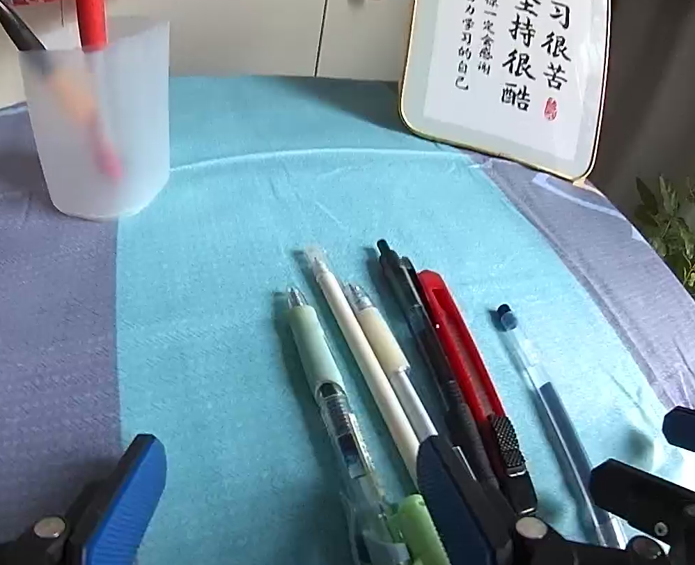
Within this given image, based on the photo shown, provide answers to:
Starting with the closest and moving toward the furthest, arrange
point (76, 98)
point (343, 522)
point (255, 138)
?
point (343, 522)
point (76, 98)
point (255, 138)

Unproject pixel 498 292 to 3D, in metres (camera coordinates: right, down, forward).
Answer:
(0.078, 0.004, 0.213)

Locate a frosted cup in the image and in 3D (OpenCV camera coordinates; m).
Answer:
[99,114], at (-0.107, -0.079, 0.157)

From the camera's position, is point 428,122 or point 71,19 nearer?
point 428,122

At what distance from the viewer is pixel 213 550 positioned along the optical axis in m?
0.10

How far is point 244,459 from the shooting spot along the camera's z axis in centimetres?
12.5

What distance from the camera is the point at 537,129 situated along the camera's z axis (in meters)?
0.33

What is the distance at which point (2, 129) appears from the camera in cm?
25.6

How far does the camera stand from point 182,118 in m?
0.29

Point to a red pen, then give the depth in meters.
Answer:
[91,6], 0.115 meters

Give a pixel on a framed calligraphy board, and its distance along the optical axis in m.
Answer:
(505,31), 0.303 m

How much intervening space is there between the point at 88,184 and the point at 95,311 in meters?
0.07

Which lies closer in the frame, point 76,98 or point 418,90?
point 76,98

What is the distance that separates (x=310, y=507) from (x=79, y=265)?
14.7 cm

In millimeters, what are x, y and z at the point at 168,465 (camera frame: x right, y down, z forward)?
(-56, 57, 117)

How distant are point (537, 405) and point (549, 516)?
50 millimetres

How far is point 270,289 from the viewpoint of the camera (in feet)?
0.59

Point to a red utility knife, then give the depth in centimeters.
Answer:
[464, 358], 17.0 centimeters

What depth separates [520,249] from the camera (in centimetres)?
24.7

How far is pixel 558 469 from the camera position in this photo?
14.4 centimetres

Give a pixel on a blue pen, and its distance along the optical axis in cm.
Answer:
(547, 393), 16.7 cm

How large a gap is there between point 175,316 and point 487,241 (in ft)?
0.58
